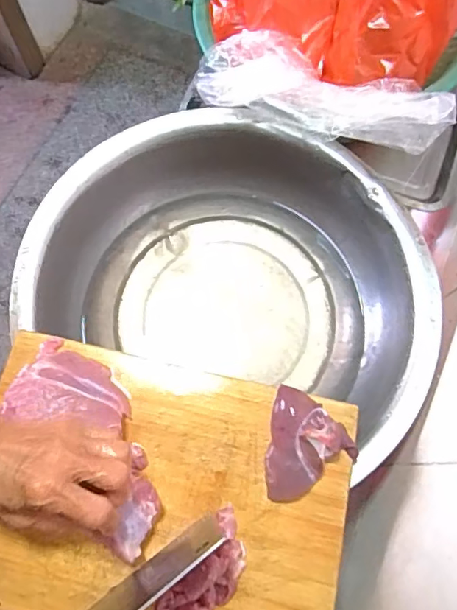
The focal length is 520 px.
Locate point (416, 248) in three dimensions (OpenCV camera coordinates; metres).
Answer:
(0.198, -0.061, 0.551)

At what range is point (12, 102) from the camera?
133.9 centimetres

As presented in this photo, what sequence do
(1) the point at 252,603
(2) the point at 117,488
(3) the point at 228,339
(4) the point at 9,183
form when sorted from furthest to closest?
(4) the point at 9,183
(3) the point at 228,339
(1) the point at 252,603
(2) the point at 117,488

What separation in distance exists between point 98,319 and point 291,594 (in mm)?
355

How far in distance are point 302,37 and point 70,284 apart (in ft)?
1.307

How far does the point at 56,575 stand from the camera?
0.441 meters

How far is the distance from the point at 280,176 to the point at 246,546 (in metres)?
0.416

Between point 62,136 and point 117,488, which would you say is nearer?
point 117,488

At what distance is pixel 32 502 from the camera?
0.358 metres

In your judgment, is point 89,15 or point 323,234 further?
point 89,15

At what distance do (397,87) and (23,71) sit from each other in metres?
1.179

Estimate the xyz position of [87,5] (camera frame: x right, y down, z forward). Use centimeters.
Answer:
(-39.6, -84.0, 140.0)

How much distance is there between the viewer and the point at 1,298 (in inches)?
47.11

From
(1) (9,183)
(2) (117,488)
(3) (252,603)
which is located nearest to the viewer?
(2) (117,488)

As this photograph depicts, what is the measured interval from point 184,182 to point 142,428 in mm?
321

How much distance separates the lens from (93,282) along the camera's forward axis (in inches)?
25.01

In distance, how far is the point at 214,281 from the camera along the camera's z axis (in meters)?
0.658

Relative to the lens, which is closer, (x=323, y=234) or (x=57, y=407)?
(x=57, y=407)

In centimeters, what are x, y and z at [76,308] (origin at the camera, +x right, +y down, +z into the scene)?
(-18.3, 0.2, 62.8)

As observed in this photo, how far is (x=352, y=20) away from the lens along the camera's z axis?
0.573 meters

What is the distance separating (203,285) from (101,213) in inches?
6.14

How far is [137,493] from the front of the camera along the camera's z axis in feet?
1.423

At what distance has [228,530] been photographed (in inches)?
17.49
